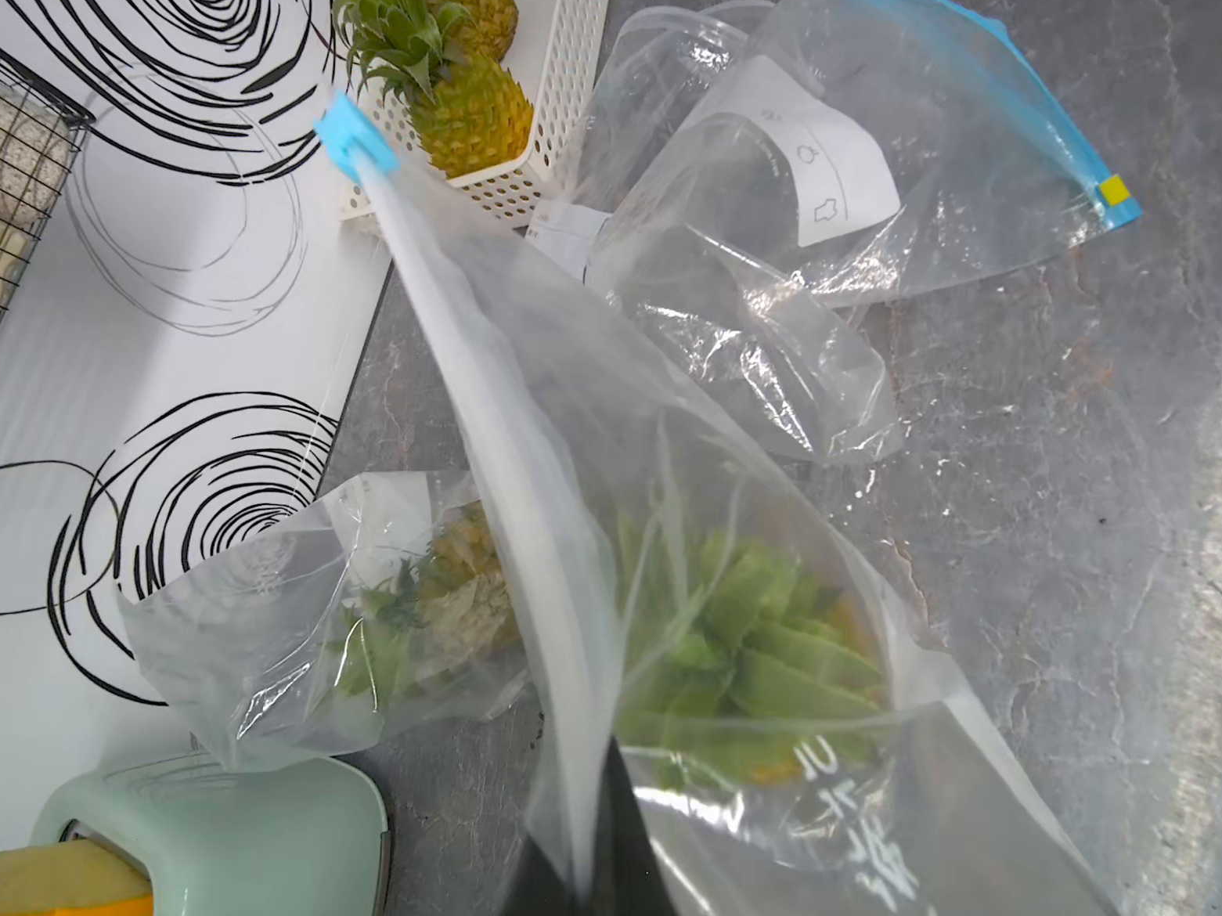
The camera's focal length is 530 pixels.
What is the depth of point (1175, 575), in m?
0.250
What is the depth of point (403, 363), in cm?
56.7
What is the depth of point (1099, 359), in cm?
28.3
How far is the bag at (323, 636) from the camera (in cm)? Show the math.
True span ≈ 15.0 cm
Edge pixels: (292, 516), (354, 750)
Apparent span = √((354 − 292)² + (750 − 516)²) = 242 px
Depth = focal length × true span ÷ apparent span = 530 × 15.0 ÷ 242 = 32.9 cm
